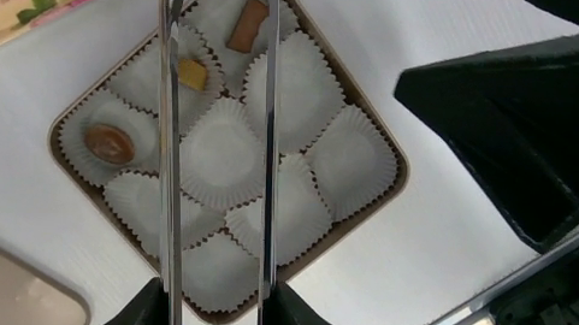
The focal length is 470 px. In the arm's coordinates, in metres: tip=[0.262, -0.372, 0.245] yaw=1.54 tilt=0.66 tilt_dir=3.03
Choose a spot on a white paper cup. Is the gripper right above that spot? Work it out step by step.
White paper cup: at (353, 160)
Spot straight below the gripper: (202, 201)
Error right in the image: about 0.118 m
Error up in the image: about 0.028 m
Image right, in the arm's axes = (cos(yaw), sin(yaw)) = (cos(1.54), sin(1.54)) = (0.031, 1.000)
Image up, in the arm's axes = (-sin(yaw), cos(yaw)) = (-1.000, 0.031)
Move = error right * image right + error up * image up = 0.118 * (0.031, 1.000) + 0.028 * (-1.000, 0.031) = (-0.024, 0.119) m
New position = tip + move = (0.262, -0.372) + (-0.024, 0.119) = (0.238, -0.253) m
Length of the move = sqrt((-0.024)^2 + 0.119^2) = 0.121 m
Lined up (within 0.02 m)? 0.121 >= 0.02, so no
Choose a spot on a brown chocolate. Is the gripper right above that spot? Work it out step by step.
Brown chocolate: at (254, 15)
Spot straight below the gripper: (202, 201)
Error right in the image: about 0.036 m
Error up in the image: about 0.127 m
Image right, in the arm's axes = (cos(yaw), sin(yaw)) = (cos(1.54), sin(1.54)) = (0.031, 1.000)
Image up, in the arm's axes = (-sin(yaw), cos(yaw)) = (-1.000, 0.031)
Move = error right * image right + error up * image up = 0.036 * (0.031, 1.000) + 0.127 * (-1.000, 0.031) = (-0.126, 0.040) m
New position = tip + move = (0.262, -0.372) + (-0.126, 0.040) = (0.136, -0.332) m
Length of the move = sqrt((-0.126)^2 + 0.040^2) = 0.132 m
Lined up (within 0.02 m)? 0.132 >= 0.02, so no
